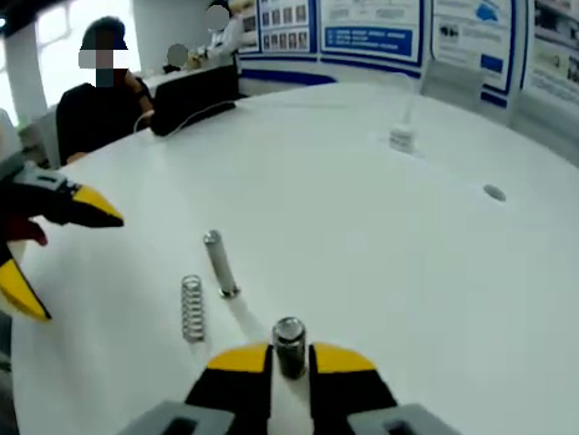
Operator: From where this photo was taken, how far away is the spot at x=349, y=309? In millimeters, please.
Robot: 175 mm
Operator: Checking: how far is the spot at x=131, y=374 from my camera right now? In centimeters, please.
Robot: 13 cm
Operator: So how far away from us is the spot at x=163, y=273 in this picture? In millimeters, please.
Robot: 207 mm
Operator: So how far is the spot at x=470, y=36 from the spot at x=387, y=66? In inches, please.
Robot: 34 in
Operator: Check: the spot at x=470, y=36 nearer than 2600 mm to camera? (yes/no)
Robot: Yes
